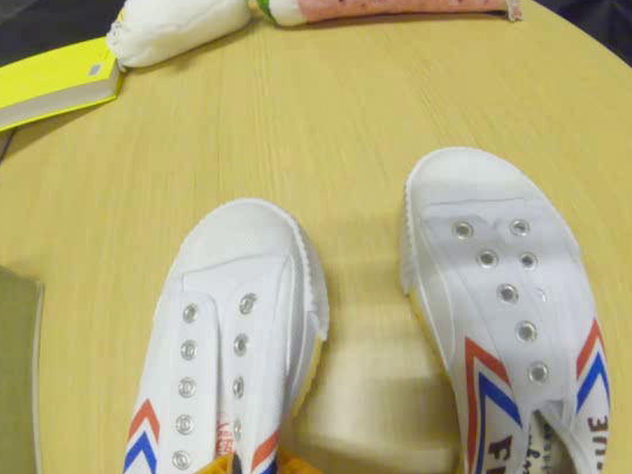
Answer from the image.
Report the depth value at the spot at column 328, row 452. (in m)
About 0.149 meters
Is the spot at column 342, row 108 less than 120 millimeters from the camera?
No
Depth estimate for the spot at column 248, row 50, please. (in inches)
About 13.9 inches
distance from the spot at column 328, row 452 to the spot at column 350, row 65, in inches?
About 12.8 inches
